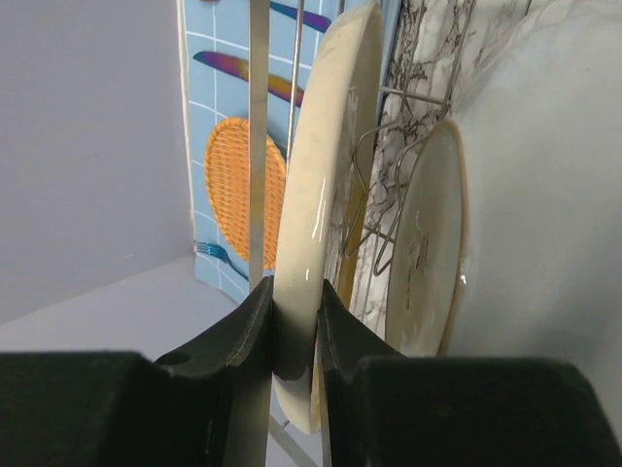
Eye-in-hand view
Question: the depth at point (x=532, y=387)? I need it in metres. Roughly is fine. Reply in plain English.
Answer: I'd say 0.03 metres.

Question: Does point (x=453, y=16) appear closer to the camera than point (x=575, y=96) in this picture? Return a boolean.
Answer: false

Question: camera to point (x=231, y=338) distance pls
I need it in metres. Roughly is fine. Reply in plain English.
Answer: About 0.09 metres.

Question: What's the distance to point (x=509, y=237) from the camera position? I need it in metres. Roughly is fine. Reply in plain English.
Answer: Approximately 0.10 metres.

